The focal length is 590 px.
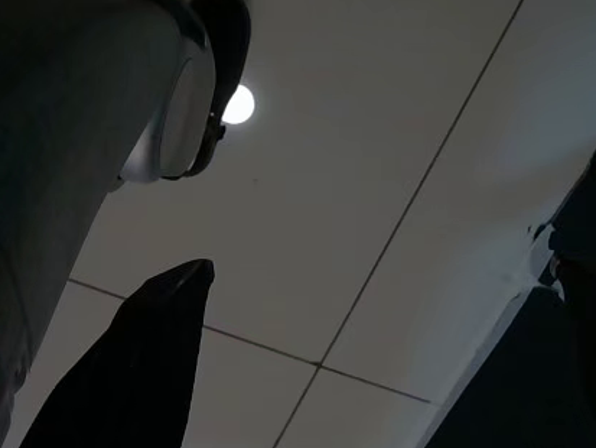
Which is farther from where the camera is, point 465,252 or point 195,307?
point 465,252

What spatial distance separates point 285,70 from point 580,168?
33.9 cm

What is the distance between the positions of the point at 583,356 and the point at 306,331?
1.979 ft

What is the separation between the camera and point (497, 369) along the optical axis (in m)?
0.72

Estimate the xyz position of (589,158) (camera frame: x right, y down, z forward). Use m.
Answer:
(0.318, -0.071, 0.617)

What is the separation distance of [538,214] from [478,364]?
0.659 ft

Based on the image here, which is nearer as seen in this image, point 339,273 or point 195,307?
point 195,307

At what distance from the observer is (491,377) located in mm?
723

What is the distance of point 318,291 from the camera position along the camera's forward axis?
0.67 meters

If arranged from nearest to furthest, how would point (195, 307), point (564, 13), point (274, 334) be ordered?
1. point (195, 307)
2. point (564, 13)
3. point (274, 334)

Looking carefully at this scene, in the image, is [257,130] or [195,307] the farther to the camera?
[257,130]

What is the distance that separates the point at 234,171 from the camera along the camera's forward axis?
2.019 feet

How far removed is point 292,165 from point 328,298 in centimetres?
16.3

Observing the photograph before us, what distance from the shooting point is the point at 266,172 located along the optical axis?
2.023 ft

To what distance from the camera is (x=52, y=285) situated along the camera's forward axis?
5.01 inches

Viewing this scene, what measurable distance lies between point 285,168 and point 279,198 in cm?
3.5

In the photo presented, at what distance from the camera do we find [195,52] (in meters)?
0.28

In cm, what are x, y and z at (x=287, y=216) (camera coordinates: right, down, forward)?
(-1.0, -0.9, 63.7)

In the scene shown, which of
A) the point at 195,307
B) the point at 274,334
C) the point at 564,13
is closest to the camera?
the point at 195,307

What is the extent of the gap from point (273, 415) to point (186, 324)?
2.204ft

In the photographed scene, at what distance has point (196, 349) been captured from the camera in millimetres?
102

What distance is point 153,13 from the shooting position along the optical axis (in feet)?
0.65

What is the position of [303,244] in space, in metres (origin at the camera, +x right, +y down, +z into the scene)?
(0.007, 0.022, 0.650)
